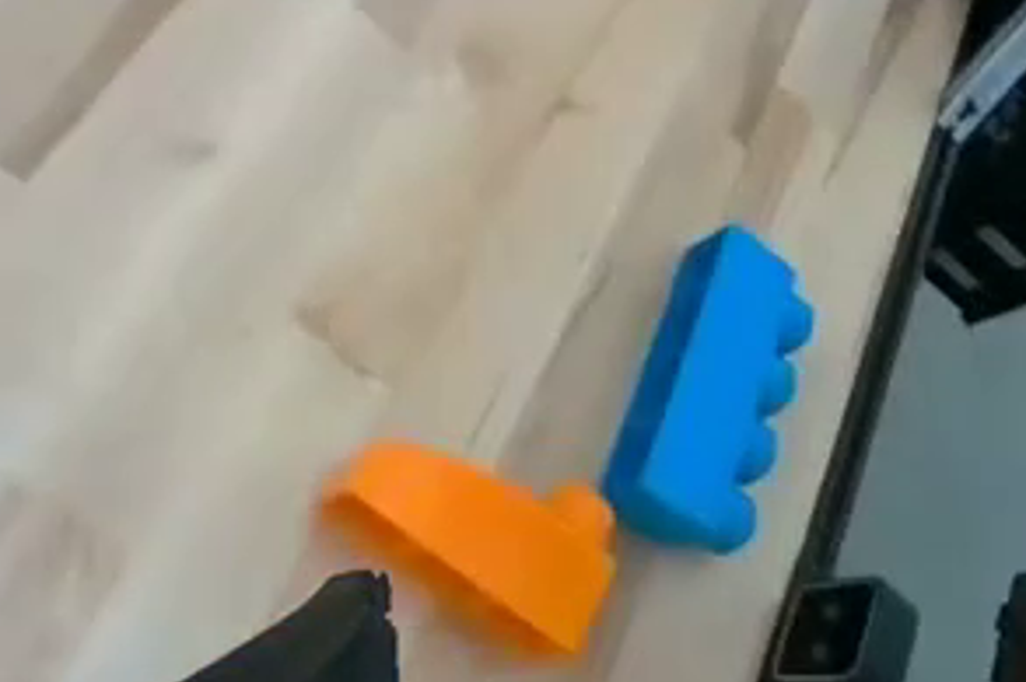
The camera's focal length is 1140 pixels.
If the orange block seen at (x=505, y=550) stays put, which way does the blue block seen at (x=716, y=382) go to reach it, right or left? left
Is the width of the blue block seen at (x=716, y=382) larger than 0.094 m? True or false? false
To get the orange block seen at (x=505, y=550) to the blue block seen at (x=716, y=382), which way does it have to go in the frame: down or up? up
